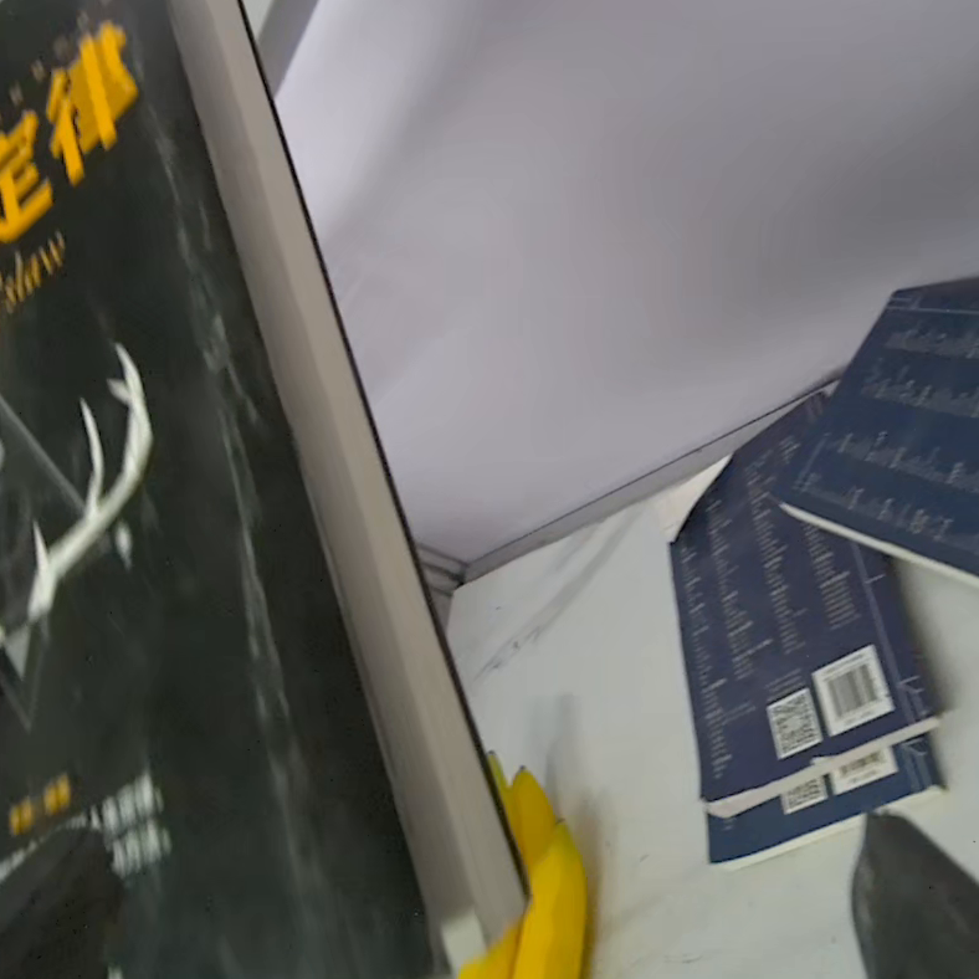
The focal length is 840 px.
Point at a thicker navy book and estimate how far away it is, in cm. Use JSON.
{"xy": [801, 664], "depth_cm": 41.3}
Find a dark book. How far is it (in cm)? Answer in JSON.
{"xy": [90, 482], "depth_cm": 15.3}
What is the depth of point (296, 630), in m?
0.123
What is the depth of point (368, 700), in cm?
11.9
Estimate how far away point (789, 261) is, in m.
0.455
